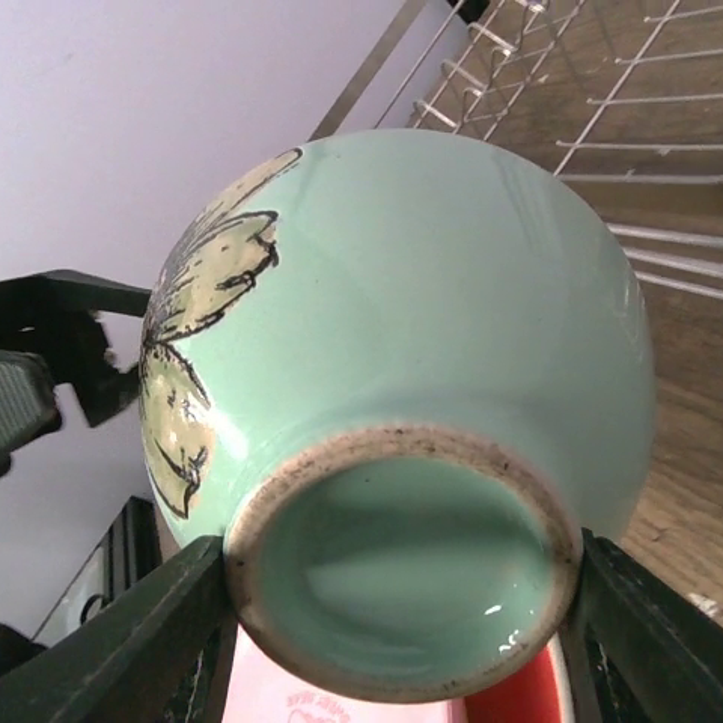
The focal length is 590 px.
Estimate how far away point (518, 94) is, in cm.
49.2
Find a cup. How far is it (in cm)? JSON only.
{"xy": [398, 368], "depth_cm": 8.3}
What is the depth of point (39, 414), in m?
0.145
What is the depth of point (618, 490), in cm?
10.1
